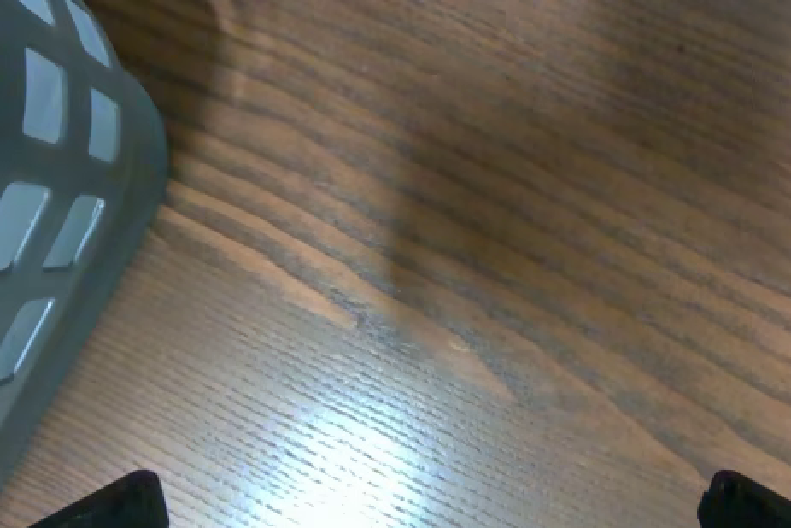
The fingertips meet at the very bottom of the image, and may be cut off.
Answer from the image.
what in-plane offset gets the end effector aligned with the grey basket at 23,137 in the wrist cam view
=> left by 87mm, up by 53mm
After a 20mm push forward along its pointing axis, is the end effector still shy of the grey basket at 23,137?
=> yes
